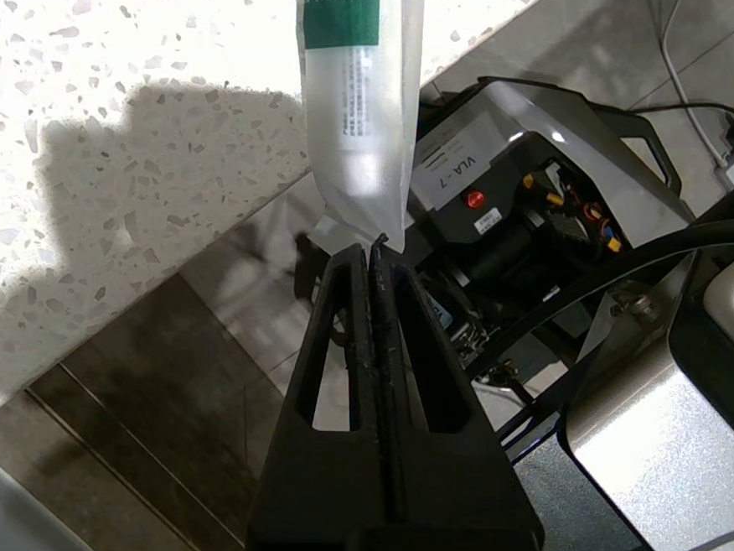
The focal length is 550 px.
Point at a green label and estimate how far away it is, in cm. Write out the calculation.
Position in the image: (327, 33)
Endpoints: (303, 15), (379, 15)
Span in the image = 379 − 303 = 76 px
Actual span ≈ 1.8 cm
Distance = focal length × actual span ÷ span in the image = 550 × 1.8 ÷ 76 = 13.0 cm
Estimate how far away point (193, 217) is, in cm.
14.7
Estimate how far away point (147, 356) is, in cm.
109.9
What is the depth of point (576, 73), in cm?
104.1
